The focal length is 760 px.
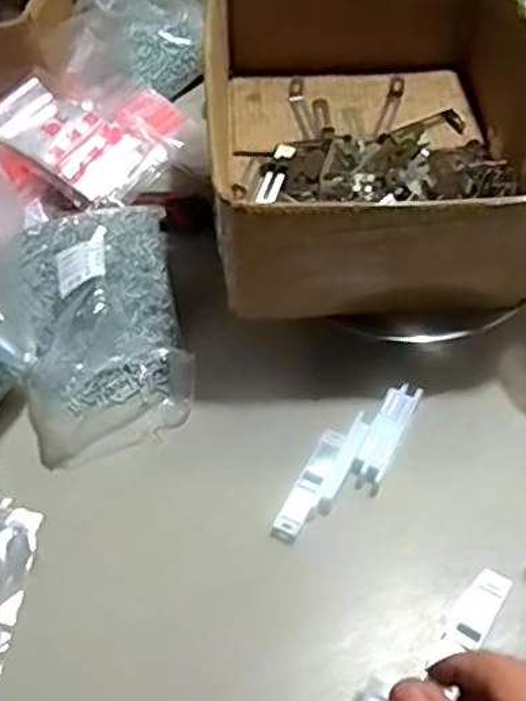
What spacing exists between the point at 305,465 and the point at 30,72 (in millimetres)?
494

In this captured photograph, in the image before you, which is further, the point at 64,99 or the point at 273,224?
the point at 64,99

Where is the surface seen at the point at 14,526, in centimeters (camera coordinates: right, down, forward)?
(-18.7, 13.3, 57.4)

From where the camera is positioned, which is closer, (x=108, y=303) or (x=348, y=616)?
(x=348, y=616)

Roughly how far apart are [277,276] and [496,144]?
0.258 meters

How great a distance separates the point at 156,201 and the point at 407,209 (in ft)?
1.077

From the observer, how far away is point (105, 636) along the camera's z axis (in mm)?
532

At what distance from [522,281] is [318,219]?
0.171m

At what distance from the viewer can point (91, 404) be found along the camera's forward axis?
63.8 centimetres

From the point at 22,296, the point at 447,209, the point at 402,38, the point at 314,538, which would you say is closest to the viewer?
the point at 447,209

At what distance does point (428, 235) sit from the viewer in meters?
0.525

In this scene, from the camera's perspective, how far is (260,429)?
62.0 cm

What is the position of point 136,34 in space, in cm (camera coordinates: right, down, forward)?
(-13.4, -33.6, 83.3)

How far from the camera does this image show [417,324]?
61.9 cm

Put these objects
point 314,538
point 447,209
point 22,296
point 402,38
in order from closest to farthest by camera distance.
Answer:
point 447,209
point 314,538
point 22,296
point 402,38

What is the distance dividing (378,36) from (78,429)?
46.6cm

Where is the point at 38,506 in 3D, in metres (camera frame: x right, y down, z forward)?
(-0.172, 0.120, 0.586)

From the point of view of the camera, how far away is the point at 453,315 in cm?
60.8

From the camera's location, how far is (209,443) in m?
0.620

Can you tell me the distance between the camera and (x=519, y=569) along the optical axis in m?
0.547

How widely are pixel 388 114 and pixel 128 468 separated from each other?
40.8cm

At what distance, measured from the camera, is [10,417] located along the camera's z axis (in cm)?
63.3

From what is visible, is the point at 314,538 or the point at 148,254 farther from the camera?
the point at 148,254
